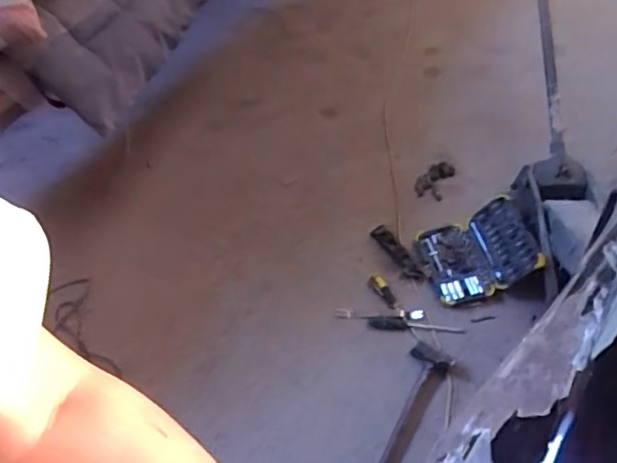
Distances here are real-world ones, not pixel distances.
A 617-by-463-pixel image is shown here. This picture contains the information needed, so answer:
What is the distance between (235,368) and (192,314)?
200 mm

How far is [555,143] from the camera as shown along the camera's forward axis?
1787 millimetres

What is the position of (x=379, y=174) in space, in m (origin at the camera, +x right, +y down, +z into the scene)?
(0.245, -0.195, 1.990)

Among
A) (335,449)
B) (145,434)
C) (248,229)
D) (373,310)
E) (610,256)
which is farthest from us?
(248,229)

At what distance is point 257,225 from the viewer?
1.802 m

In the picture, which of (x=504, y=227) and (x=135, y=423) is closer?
(x=135, y=423)

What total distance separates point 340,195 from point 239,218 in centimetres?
34.5

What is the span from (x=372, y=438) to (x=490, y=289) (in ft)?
1.785

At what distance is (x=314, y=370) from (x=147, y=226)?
0.634m

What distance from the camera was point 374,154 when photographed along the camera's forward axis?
80.68 inches

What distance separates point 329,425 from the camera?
4.862 feet

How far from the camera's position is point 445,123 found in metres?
2.095

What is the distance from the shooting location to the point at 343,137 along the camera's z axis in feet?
6.893

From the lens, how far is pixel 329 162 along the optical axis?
2018mm

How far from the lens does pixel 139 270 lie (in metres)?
1.666

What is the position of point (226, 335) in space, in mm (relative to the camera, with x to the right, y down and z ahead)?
(-232, 294, 1638)

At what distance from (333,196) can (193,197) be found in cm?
45.3

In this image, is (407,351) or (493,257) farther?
(493,257)

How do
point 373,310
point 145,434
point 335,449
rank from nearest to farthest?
point 145,434 < point 335,449 < point 373,310

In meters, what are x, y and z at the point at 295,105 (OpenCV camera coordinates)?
(-0.047, -0.470, 2.159)

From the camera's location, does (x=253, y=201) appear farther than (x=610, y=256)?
Yes

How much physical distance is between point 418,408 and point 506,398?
937mm

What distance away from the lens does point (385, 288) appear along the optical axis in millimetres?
1640
